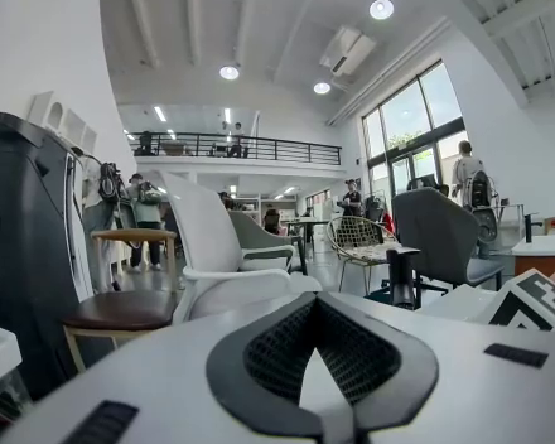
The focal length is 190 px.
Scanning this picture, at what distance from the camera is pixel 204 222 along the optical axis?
0.742m

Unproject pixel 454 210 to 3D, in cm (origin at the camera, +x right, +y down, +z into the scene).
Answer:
(67.6, -2.9, 53.9)

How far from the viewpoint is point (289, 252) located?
3.153 ft

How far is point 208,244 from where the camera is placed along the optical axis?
69.6 centimetres

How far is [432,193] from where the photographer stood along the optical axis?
23.85 inches

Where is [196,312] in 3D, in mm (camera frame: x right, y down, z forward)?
(-255, 278, 563)

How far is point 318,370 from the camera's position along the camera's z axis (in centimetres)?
26.4

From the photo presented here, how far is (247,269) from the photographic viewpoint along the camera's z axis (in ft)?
3.258

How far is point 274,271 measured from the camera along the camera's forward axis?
455 millimetres

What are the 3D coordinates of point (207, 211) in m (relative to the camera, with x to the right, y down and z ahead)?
(-0.300, -0.042, 0.812)

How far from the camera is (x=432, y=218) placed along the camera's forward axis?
2.107 ft

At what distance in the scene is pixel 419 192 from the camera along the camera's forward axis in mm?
667
